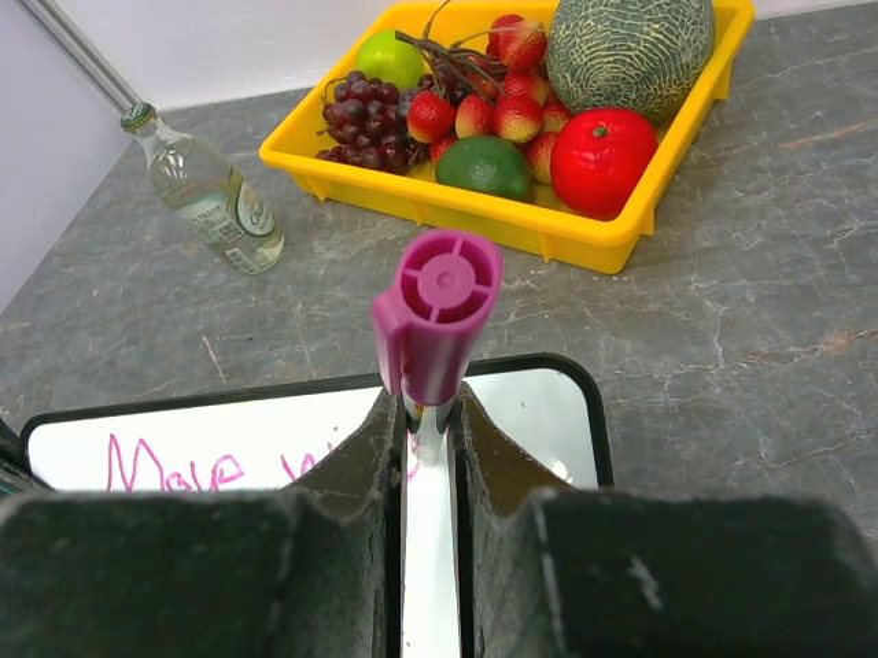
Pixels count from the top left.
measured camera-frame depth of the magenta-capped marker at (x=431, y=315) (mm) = 66
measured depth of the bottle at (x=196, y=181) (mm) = 434
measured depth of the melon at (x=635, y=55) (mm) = 361
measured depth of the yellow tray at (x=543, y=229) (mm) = 355
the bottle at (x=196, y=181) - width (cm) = 6.3
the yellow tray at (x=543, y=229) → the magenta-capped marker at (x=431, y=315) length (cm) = 30.5
